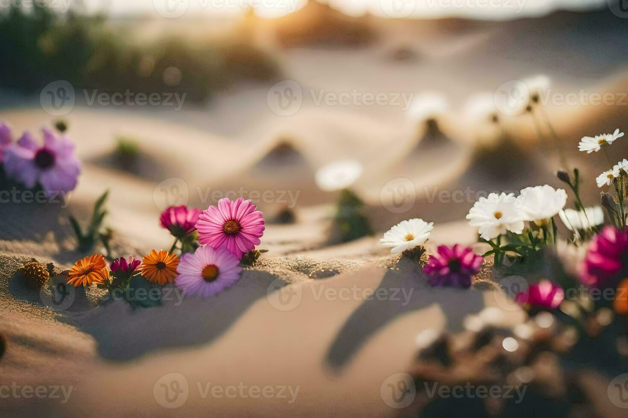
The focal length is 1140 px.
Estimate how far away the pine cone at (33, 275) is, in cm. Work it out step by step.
Edges: (35, 260), (35, 289)
Real size ≈ 2.6 cm
Size in the image = 289 - 260 = 29 px
Distance = focal length * real size / size in the image = 1140 * 2.6 / 29 = 102.2 cm
